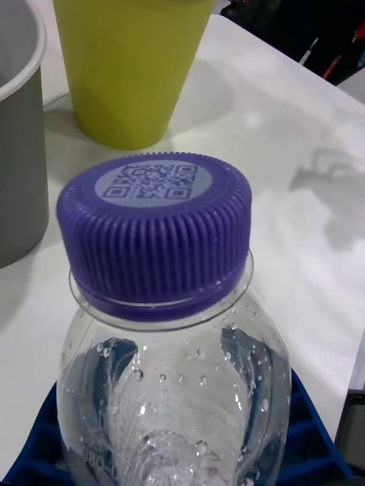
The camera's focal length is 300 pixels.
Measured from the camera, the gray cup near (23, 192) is 27.3 centimetres away.
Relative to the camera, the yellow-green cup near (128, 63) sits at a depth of 34.1 centimetres.
